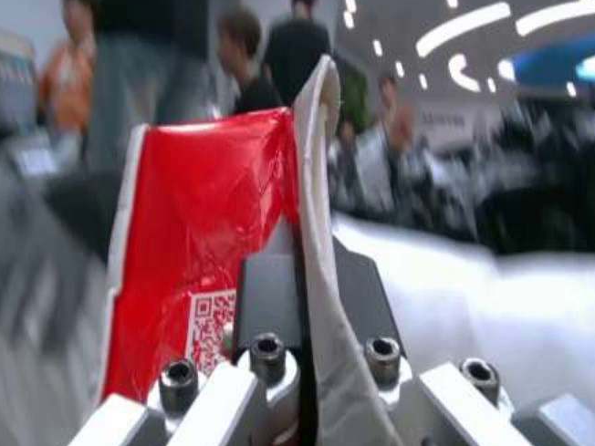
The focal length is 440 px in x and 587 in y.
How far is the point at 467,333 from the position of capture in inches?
12.03

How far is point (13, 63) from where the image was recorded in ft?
6.295

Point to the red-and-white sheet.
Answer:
(204,250)

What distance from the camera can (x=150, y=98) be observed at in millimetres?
1275

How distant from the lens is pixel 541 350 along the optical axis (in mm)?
286

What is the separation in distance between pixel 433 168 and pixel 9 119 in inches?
75.18

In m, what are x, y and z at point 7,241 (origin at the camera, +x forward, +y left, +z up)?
(0.549, 0.376, -0.018)

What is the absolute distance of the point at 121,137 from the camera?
1240 mm

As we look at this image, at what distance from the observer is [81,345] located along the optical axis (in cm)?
44.0

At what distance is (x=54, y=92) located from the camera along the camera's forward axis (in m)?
2.246

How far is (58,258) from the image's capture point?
485 mm

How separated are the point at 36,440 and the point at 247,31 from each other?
165.0 cm

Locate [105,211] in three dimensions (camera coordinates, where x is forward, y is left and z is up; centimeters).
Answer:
(47.7, 21.2, 1.0)
